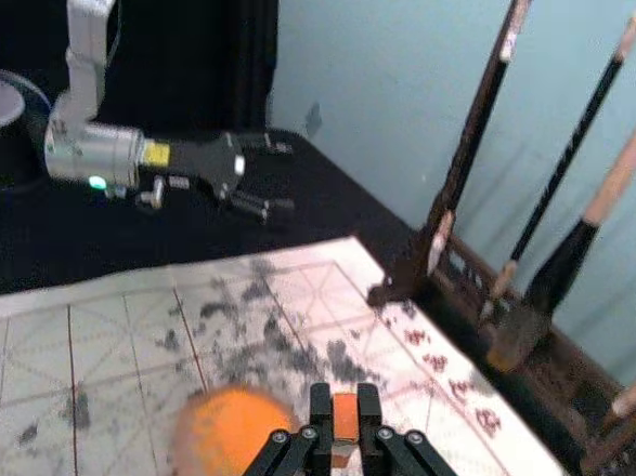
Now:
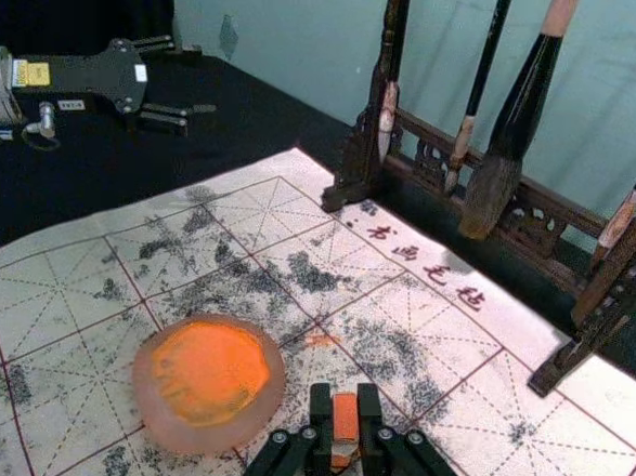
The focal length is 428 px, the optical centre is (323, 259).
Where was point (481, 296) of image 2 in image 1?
[498, 422]
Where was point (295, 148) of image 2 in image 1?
[353, 237]
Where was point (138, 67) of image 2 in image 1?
[238, 160]
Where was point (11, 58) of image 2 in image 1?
[143, 139]
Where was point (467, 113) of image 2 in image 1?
[512, 257]
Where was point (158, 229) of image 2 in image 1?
[220, 292]
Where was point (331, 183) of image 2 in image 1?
[379, 280]
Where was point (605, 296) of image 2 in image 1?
[611, 458]
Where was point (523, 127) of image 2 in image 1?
[557, 287]
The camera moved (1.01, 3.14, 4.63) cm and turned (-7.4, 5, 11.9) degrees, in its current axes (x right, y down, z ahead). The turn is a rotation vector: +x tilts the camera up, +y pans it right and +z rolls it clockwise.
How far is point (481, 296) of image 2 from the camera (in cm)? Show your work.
In image 1: (498, 422)
Lens distortion: small
Without the rotation = (498, 422) rotated by (7.4, -5, -11.9) degrees = (473, 325)
Shift in y = 325 − 296 = 29 px
Pixels from centre = 325 − 259 = 66 px
Depth = (focal length × move down − pixels from centre × move ahead) / shift = (428 × 3.14 − 66 × 4.63) / 29 = (1343.92 − 305.58) / 29 = 1038.34 / 29 = 35.8 cm
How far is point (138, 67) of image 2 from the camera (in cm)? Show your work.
In image 1: (238, 160)
Lens distortion: small
Without the rotation = (238, 160) rotated by (7.4, -5, -11.9) degrees = (169, 122)
Shift in y = 122 − 67 = 55 px
Pixels from centre = 122 − 259 = -137 px
Depth = (focal length × move down − pixels from centre × move ahead) / shift = (428 × 3.14 − (-137) × 4.63) / 55 = (1343.92 − (-634.31)) / 55 = 1978.23 / 55 = 36.0 cm
